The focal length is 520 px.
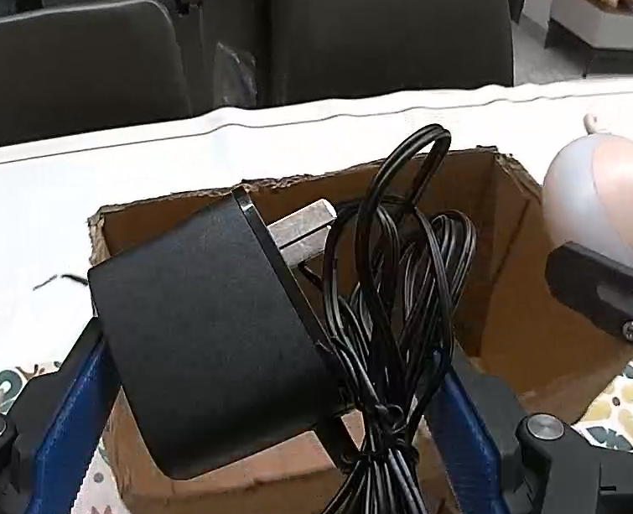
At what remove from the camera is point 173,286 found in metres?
0.102

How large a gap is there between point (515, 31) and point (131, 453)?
10.009ft

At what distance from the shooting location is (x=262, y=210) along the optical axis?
0.842ft

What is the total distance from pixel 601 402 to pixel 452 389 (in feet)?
1.046

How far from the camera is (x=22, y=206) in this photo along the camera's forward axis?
0.436m

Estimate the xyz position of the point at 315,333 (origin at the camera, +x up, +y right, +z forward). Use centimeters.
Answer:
(-1.5, 0.0, 9.7)

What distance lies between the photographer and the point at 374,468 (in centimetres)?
9.1

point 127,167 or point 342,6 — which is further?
point 342,6

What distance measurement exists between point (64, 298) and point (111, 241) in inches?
6.90

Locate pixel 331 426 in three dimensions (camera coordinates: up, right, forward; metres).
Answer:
(-0.035, 0.004, 0.103)

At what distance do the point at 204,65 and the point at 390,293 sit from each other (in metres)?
1.650

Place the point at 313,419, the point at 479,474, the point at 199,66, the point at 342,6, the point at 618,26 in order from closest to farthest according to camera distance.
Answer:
1. the point at 479,474
2. the point at 313,419
3. the point at 342,6
4. the point at 199,66
5. the point at 618,26

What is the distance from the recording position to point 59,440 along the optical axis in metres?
0.075

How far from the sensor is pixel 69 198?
44.8 cm

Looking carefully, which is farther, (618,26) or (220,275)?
(618,26)

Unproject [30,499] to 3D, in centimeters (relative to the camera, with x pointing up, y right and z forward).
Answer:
(-3.8, -4.2, 6.3)

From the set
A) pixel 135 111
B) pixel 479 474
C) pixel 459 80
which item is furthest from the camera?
pixel 459 80

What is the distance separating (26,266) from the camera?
38.9 centimetres

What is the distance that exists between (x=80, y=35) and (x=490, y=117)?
1.652 ft

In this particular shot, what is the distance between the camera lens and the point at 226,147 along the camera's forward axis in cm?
51.4

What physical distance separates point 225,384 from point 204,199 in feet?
0.535

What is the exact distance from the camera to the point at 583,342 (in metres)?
0.251

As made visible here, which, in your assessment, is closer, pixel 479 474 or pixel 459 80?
pixel 479 474
